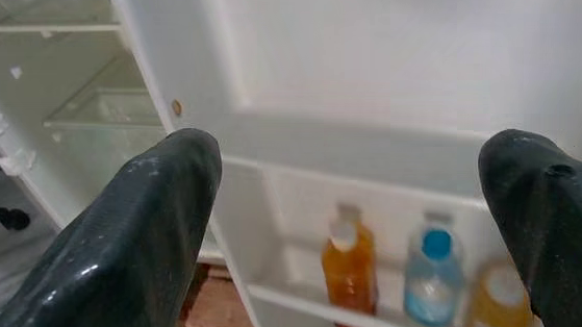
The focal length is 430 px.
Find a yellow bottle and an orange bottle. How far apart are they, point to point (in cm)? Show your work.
Yellow bottle: pixel (501, 309), depth ≈ 42.5 cm
Orange bottle: pixel (350, 271), depth ≈ 48.5 cm
Offset in the image plane ≈ 15.0 cm
Depth offset = 48.5 − 42.5 = 6.0 cm
Straight-line distance = √(offset in the image plane² + depth offset²) = √(15.0² + 6.0²) = 16.2 cm
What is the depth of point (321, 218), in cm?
51.7
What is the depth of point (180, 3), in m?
0.34
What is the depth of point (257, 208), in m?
0.51
